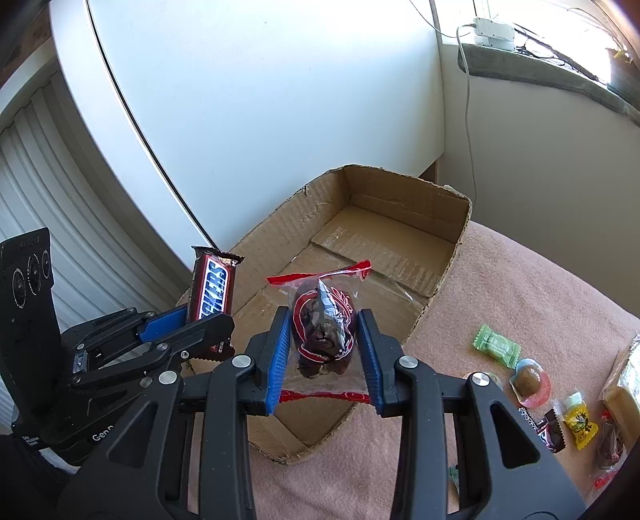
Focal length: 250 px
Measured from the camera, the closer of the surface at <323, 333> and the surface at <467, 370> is the surface at <323, 333>.
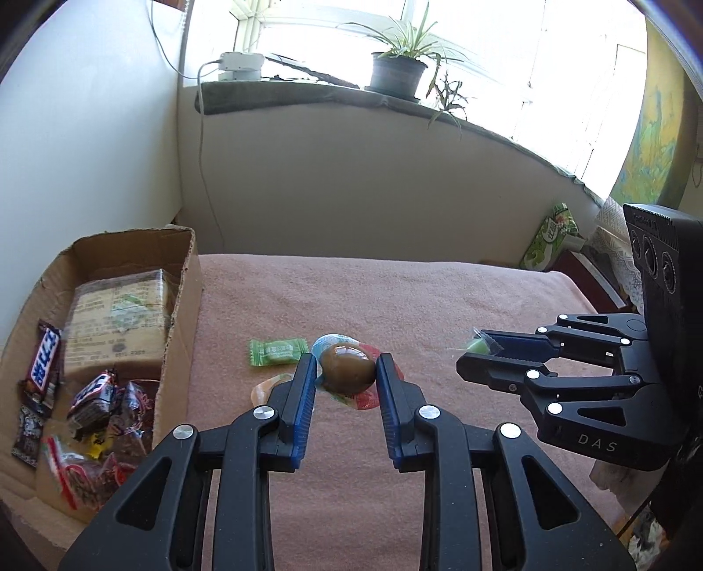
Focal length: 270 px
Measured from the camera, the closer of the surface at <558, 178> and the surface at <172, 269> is the surface at <172, 269>.
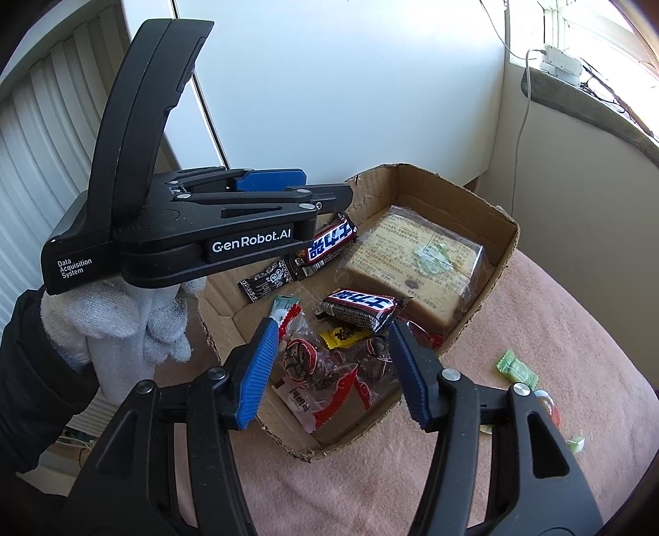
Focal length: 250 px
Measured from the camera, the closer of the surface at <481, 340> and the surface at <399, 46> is the surface at <481, 340>.
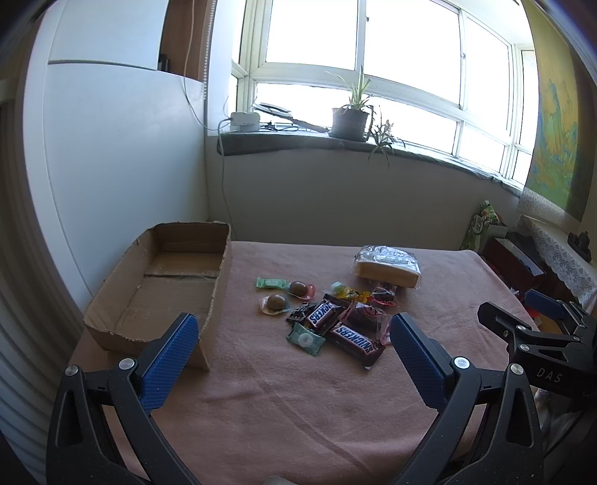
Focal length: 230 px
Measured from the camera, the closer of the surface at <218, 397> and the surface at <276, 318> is the surface at <218, 397>.
